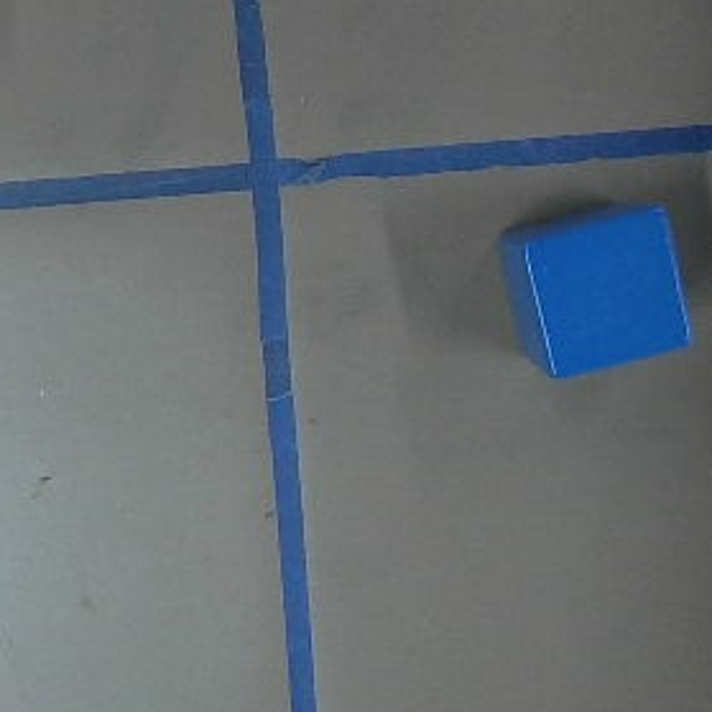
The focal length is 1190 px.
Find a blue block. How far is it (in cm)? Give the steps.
Location: (595, 287)
Opposite edges: (515, 309), (676, 271)
Size in pixels = √((676 - 515)² + (309 - 271)²) = 165 px
Physical size ≈ 5.5 cm
Depth = focal length × physical size / size in pixels = 1190 × 5.5 / 165 = 39.7 cm
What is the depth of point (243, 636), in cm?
47.1
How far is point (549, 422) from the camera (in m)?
0.456
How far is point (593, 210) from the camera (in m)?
0.434
